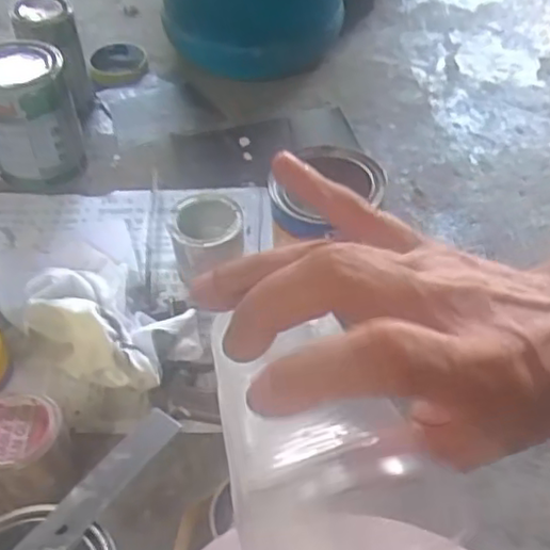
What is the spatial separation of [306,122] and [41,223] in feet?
1.136

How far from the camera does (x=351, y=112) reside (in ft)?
3.061

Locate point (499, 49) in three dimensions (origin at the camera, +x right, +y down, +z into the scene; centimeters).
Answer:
(34.0, -34.0, 107.2)

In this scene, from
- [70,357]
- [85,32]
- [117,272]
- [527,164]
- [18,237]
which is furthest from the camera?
[85,32]

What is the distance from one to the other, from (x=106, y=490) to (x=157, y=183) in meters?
0.479

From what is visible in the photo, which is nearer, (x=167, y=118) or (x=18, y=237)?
(x=18, y=237)

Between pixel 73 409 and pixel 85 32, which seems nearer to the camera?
pixel 73 409

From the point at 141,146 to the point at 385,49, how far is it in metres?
0.431

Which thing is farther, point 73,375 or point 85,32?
point 85,32

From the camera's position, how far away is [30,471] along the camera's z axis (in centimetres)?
52.6

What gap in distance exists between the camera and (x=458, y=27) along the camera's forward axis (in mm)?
1106

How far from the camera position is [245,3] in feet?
2.954

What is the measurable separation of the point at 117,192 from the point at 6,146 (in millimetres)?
132

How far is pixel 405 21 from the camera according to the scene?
114.4 cm

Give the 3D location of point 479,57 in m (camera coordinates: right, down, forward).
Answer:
(0.304, -0.323, 1.054)

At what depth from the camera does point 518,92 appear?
38.88 inches

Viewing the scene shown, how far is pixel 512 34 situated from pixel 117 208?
0.693m

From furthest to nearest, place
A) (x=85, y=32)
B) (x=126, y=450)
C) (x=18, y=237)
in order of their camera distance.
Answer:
1. (x=85, y=32)
2. (x=18, y=237)
3. (x=126, y=450)

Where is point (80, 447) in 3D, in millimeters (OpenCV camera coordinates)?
(-173, 153, 603)

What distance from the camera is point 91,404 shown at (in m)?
0.643

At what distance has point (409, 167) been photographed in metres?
0.855

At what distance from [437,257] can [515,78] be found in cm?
85.6

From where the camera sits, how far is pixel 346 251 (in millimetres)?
215
